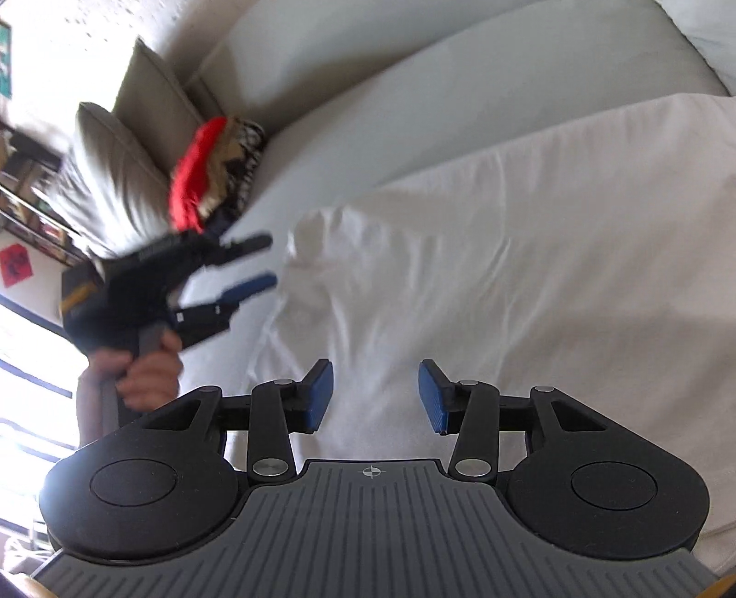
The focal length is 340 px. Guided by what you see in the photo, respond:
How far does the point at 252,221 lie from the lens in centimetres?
44.3

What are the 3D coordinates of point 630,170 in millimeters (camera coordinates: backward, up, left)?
(-143, 69, -143)

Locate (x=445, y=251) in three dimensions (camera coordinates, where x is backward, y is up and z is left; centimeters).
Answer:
(-20.2, 2.5, -4.2)

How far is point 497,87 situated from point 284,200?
0.277 metres

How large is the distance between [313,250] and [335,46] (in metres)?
0.419

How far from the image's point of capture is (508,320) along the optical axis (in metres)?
0.155

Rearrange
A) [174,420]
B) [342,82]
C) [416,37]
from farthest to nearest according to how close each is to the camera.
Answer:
[342,82] > [416,37] > [174,420]

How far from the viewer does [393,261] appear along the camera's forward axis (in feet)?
0.734

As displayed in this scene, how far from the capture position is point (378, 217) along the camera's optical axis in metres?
0.256

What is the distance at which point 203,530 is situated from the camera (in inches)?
1.51

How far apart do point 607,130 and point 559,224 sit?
0.084 meters

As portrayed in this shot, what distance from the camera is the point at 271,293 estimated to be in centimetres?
31.2

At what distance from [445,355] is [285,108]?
628mm

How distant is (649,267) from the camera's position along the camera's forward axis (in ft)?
0.389

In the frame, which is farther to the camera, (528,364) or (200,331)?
(200,331)

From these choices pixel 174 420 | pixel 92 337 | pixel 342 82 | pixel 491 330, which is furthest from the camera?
pixel 342 82

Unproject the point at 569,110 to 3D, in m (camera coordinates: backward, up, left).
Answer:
(-0.189, 0.131, -0.138)

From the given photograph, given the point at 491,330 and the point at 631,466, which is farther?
the point at 491,330

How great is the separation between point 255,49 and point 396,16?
306 mm

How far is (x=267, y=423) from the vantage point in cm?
7.2

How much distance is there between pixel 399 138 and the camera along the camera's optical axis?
0.303 meters

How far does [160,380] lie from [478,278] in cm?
24.2

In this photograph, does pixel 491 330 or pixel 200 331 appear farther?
pixel 200 331
